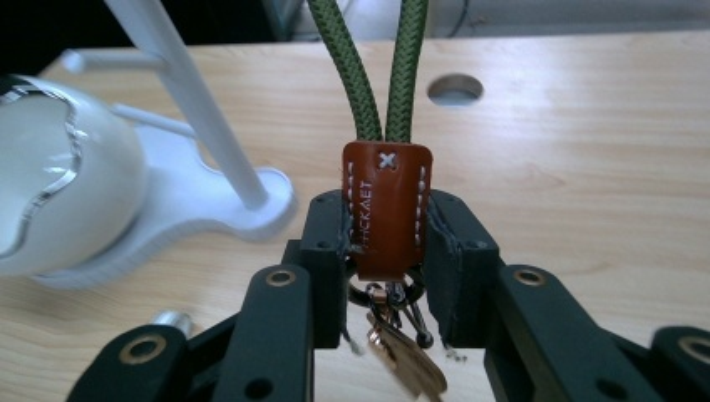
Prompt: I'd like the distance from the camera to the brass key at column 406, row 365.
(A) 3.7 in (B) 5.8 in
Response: (A)

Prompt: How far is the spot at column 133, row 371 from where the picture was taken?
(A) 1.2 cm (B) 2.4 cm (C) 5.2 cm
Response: (C)

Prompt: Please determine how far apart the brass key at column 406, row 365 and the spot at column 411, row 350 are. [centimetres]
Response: 0.5 cm.

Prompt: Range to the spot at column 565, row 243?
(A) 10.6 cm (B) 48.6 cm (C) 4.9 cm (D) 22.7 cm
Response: (D)

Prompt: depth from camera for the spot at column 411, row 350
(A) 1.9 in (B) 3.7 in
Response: (B)

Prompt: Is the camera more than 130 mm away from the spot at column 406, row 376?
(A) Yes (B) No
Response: (B)

